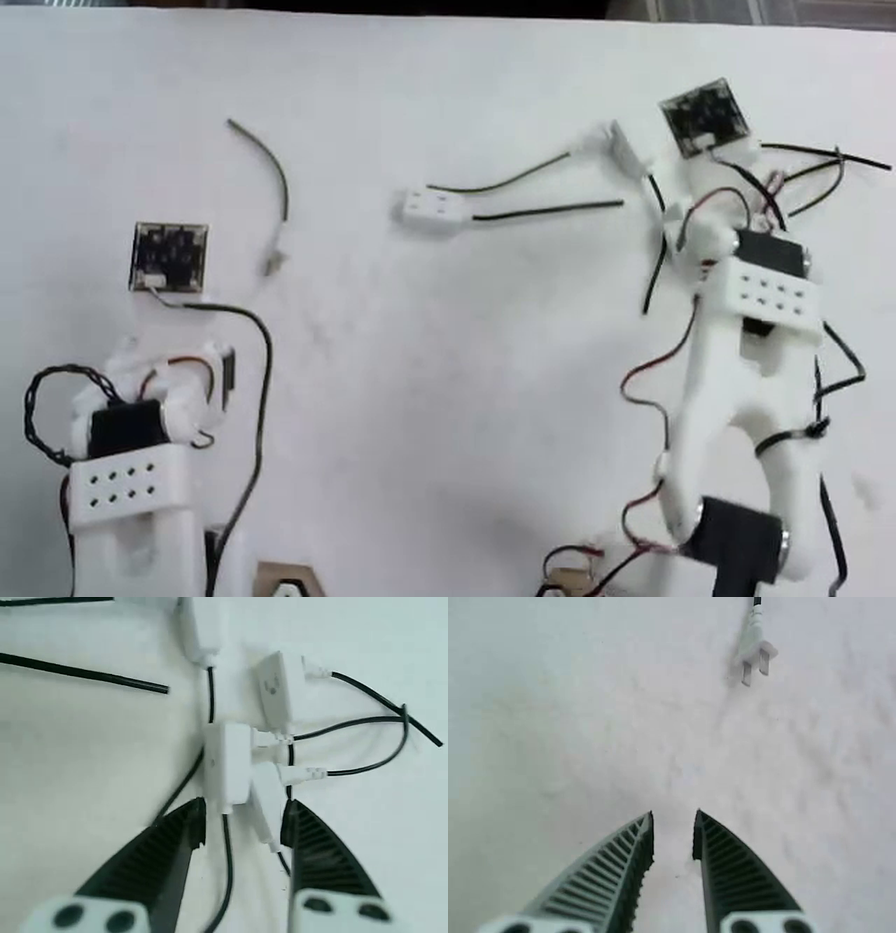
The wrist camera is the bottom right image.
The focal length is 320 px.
> Could you estimate how far the spot at (x=656, y=838) is from the camera? Measure in m.
About 0.179 m.
> the spot at (x=569, y=755) or the spot at (x=826, y=847) nearer to camera
The spot at (x=826, y=847), by the look of it.
> Straight-line distance, the loose plug @ (x=754, y=654) to the spot at (x=656, y=838)? Measure in m.
0.115 m
> Give me the range from the camera to the loose plug @ (x=754, y=654). Measure in m.
Roughly 0.172 m.
> How far is it from the spot at (x=504, y=912) over to the spot at (x=826, y=847)? Measure in m.
Approximately 0.184 m.
